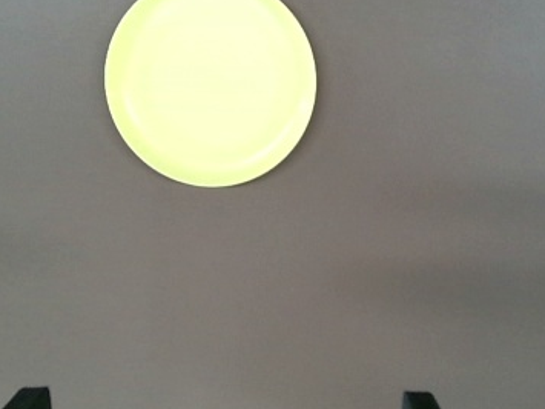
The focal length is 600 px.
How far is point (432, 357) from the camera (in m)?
0.587
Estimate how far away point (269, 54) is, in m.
0.529
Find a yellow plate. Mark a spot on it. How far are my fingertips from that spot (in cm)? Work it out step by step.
Where the fingertips would meet: pixel (233, 406), depth ≈ 16.4 cm
Yellow plate: pixel (209, 60), depth ≈ 53.2 cm
Ahead = object depth - fingertip depth = 53.2 - 16.4 = 36.8 cm
Right of the fingertips ≈ -4.6 cm
Down from the fingertips ≈ -17.5 cm
Straight-line distance = √(ahead² + right² + down²) = √(36.8² + (-4.6)² + (-17.5)²) = 41.0 cm
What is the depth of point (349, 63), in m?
0.532
